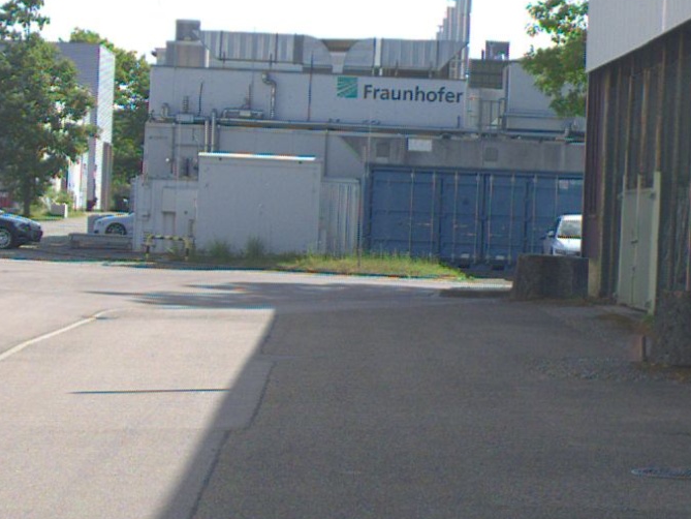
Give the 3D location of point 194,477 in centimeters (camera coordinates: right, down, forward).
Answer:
(-84, 119, 1956)

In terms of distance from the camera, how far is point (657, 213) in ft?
182

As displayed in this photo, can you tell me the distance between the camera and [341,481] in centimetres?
1923

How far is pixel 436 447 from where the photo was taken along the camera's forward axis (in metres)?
22.3

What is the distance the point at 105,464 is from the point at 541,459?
8.69 feet

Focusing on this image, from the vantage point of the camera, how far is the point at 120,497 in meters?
18.0

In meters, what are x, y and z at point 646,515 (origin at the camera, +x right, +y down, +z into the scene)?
(1.49, 1.26, 17.67)

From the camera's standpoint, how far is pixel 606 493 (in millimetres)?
18982

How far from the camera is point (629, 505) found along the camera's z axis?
1839 centimetres

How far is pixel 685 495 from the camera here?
19.1 m

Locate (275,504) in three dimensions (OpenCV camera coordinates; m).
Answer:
(-0.35, 1.22, 17.82)

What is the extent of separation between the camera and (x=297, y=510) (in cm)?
1762

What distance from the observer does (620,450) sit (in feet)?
74.0
